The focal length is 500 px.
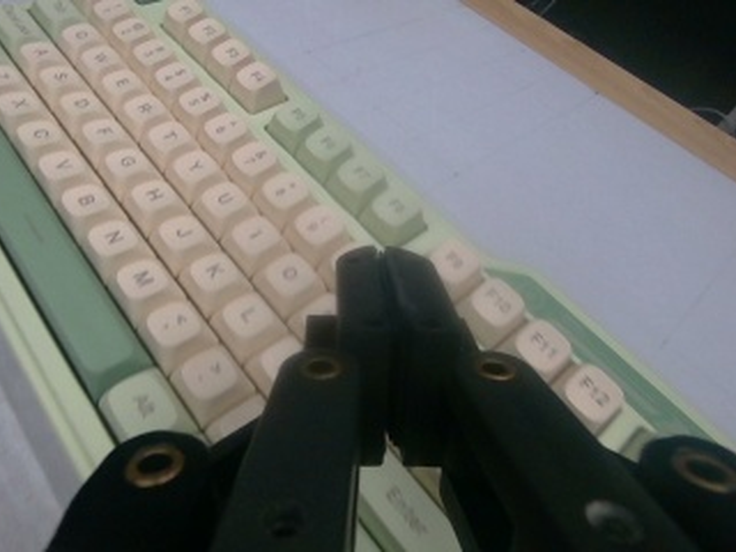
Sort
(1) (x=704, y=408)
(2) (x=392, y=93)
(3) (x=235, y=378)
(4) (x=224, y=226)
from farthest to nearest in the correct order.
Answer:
(2) (x=392, y=93), (1) (x=704, y=408), (4) (x=224, y=226), (3) (x=235, y=378)

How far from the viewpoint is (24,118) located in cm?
17.5

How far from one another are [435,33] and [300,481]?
343 mm

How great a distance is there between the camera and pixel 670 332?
0.224 metres

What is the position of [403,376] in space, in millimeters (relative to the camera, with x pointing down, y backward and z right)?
(15, -76, 5)

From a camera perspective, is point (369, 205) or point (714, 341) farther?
point (714, 341)

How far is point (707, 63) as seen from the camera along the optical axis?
129.9cm

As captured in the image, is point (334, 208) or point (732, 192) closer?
point (334, 208)

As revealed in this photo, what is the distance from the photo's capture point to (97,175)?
0.173 m

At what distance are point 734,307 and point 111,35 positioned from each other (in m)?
0.308

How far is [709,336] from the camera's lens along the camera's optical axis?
0.748ft

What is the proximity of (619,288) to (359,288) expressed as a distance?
186 mm

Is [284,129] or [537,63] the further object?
[537,63]

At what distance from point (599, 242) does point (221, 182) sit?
180 mm

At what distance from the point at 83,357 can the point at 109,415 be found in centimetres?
1.7

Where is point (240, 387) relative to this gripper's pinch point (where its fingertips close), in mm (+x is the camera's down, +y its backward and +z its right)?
(24, -23, -37)

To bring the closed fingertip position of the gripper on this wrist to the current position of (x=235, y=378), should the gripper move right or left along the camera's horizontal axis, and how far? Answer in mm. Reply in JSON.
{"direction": "left", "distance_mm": 39}

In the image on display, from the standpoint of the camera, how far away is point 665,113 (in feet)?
1.129

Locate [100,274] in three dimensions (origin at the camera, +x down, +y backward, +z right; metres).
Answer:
(0.000, -0.150, -0.083)

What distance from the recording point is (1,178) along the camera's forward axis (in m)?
0.158

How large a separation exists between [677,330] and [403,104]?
17.4 cm

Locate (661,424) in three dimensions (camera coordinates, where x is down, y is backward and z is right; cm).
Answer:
(4.4, -15.4, 8.7)

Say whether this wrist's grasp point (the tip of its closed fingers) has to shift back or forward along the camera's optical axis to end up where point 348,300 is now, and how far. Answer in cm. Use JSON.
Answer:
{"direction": "back", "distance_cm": 2.9}

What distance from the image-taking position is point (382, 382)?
0.251ft

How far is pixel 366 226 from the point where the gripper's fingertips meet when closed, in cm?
7.0

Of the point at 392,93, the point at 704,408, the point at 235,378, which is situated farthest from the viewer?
the point at 392,93

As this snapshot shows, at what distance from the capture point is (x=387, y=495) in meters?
0.126
